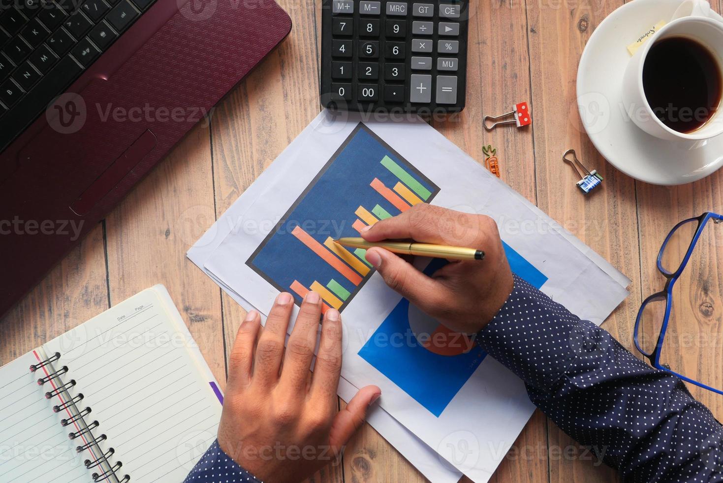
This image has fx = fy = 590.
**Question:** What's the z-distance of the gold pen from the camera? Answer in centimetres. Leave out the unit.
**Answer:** 44.8

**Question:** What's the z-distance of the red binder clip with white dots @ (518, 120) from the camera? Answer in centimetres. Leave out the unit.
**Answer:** 51.9

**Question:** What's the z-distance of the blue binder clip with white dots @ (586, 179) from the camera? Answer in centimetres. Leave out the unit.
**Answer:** 51.7

